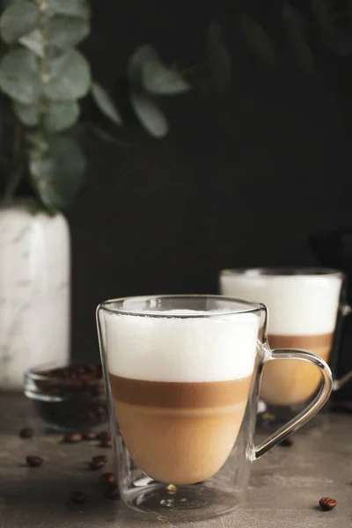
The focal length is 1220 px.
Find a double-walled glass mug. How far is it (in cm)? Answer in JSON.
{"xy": [188, 399], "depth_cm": 61.2}
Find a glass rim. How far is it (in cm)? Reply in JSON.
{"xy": [181, 315], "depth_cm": 60.7}
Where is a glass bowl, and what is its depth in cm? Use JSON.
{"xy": [69, 395], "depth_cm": 79.4}
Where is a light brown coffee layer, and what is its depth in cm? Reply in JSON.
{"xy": [179, 424], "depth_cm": 61.7}
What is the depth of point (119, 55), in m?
1.04
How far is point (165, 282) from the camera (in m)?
1.05
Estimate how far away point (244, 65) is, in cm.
102.6
